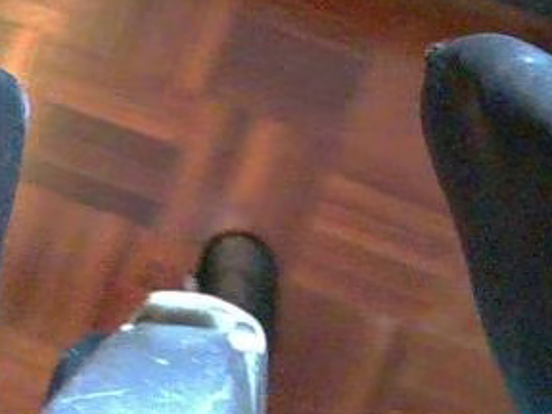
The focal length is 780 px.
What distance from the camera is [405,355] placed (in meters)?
0.685

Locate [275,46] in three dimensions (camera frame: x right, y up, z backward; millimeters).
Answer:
(-1, 138, -653)

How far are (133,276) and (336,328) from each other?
7.28 inches

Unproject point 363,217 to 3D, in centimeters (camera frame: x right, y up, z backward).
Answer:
(7.6, -0.9, -67.0)

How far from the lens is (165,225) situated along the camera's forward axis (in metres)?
0.659

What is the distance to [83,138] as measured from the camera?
648mm

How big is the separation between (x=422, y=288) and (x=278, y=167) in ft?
0.545

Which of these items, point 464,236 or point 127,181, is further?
point 127,181

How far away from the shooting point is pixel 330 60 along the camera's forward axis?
656 mm

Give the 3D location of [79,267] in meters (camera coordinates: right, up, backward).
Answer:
(-0.172, -0.053, -0.655)

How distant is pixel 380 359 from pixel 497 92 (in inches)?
24.56

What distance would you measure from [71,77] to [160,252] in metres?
0.170

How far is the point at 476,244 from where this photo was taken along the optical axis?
0.087m

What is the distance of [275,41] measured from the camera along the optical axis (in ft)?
2.141

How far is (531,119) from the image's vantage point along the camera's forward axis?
0.074 m

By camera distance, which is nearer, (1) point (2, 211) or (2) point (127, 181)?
(1) point (2, 211)

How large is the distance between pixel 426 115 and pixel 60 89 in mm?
588

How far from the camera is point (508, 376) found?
0.269ft

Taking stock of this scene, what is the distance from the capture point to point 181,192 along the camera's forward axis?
0.659 metres
